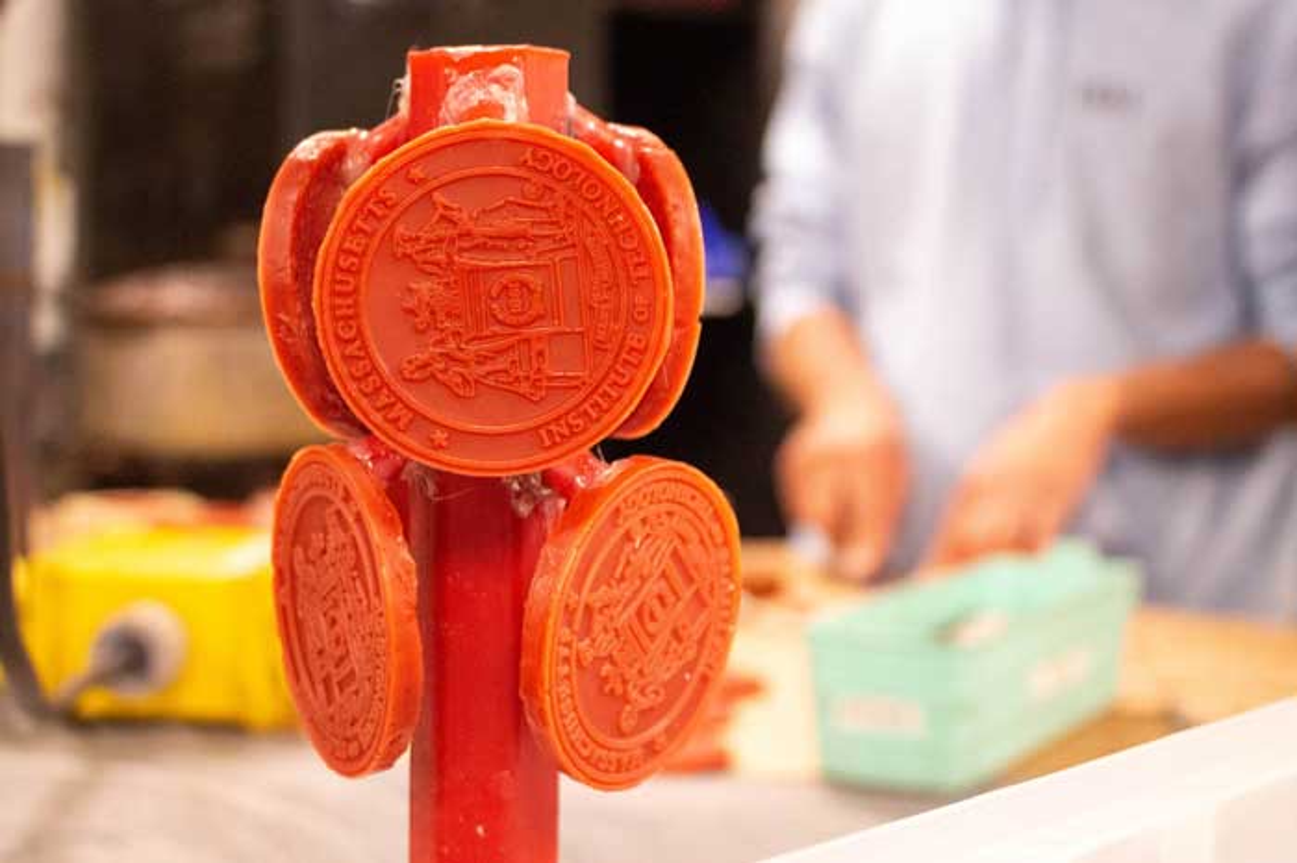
What is the depth separation between point [491, 569] and the teal storage bin @ [969, 667], the farther of the two? Roughly is fine. -> 39 cm, approximately.
What's the range from the camera to the yellow plastic case @ [197, 600]? Roughly is fine. -> Estimated at 138 cm.
Depth to point [623, 710], please. Roughly is fine. -> Approximately 95 cm.
